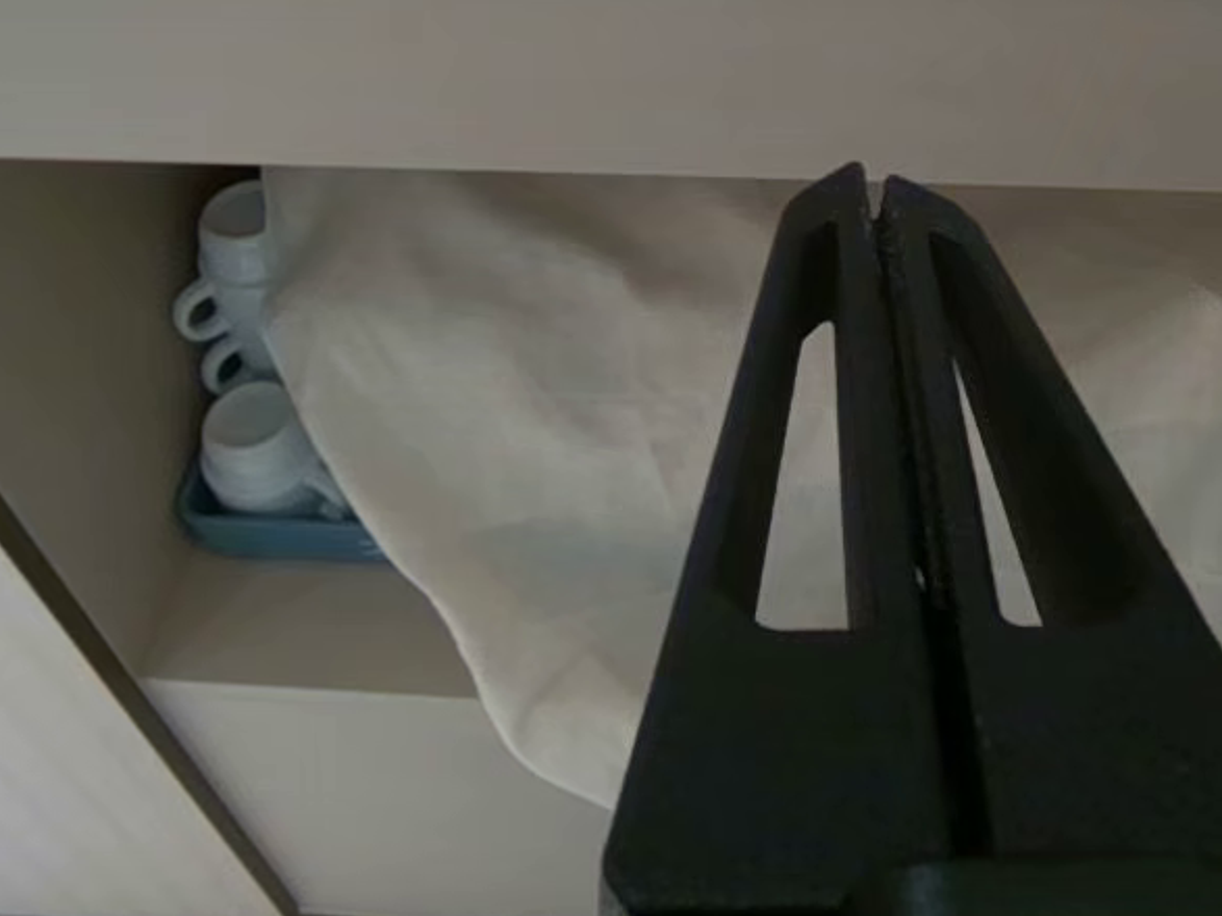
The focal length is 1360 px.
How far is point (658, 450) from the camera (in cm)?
71.4
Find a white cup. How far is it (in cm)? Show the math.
Location: (261, 461)
Edge pixels: (224, 396), (288, 513)
Apparent size = √((288 - 224)² + (513 - 396)²) = 133 px
Real size ≈ 7.7 cm
Depth = focal length × real size / apparent size = 1360 × 7.7 / 133 = 78.7 cm
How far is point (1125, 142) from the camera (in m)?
0.432
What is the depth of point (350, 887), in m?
0.959
